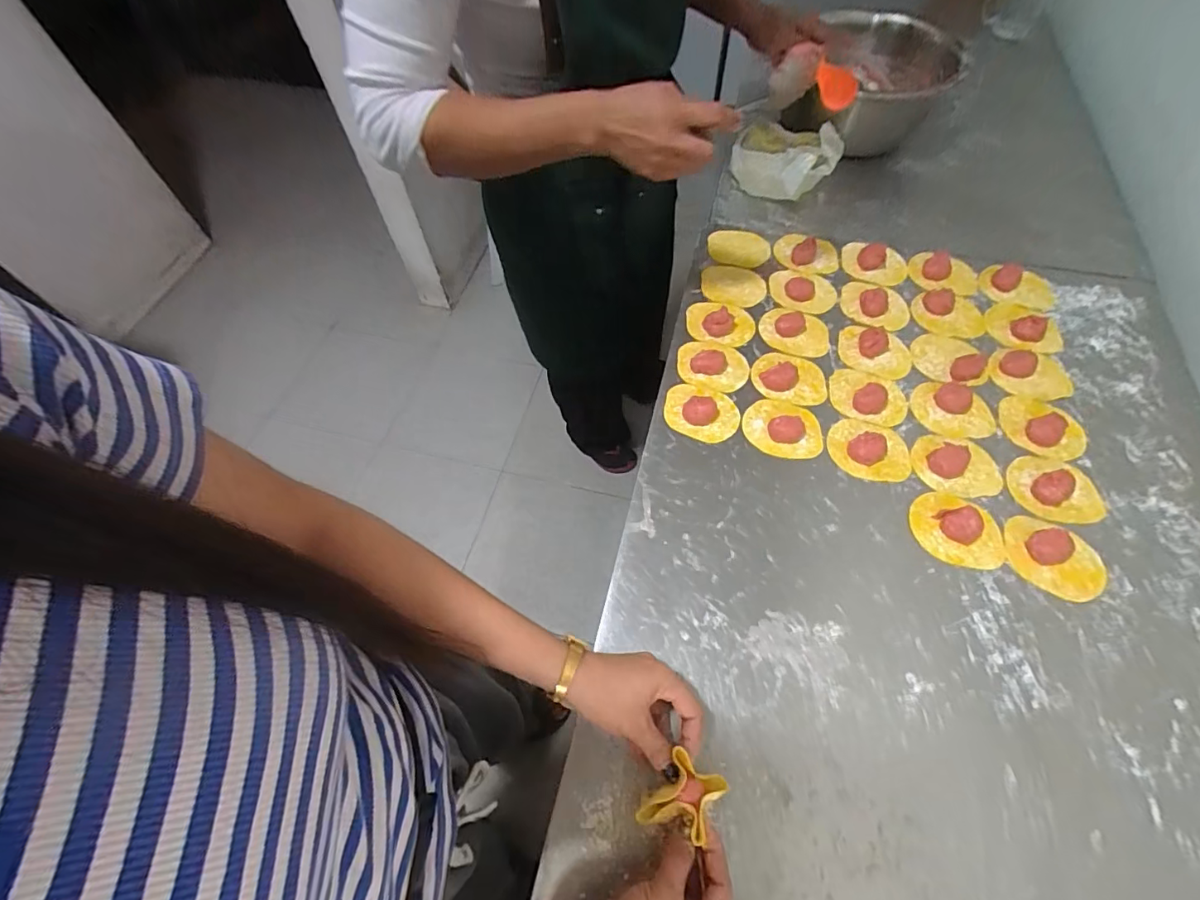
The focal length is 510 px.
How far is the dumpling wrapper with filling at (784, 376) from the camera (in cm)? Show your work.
Endpoints: (750, 370), (827, 388)
Real span ≈ 9.6 cm
Span in pixels = √((827 − 750)² + (388 − 370)²) = 79 px
Depth = focal length × real span / span in pixels = 510 × 9.6 / 79 = 62.0 cm
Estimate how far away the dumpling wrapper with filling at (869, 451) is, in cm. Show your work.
Endpoints: (826, 441), (911, 463)
Real span ≈ 9.7 cm
Span in pixels = √((911 − 826)² + (463 − 441)²) = 88 px
Depth = focal length × real span / span in pixels = 510 × 9.7 / 88 = 56.2 cm
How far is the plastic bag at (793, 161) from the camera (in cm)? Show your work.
Endpoints: (730, 158), (841, 157)
Real span ≈ 16.6 cm
Span in pixels = √((841 − 730)² + (158 − 157)²) = 111 px
Depth = focal length × real span / span in pixels = 510 × 16.6 / 111 = 76.3 cm
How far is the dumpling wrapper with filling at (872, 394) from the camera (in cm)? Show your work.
Endpoints: (828, 388), (907, 408)
Real span ≈ 9.6 cm
Span in pixels = √((907 − 828)² + (408 − 388)²) = 81 px
Depth = focal length × real span / span in pixels = 510 × 9.6 / 81 = 60.4 cm
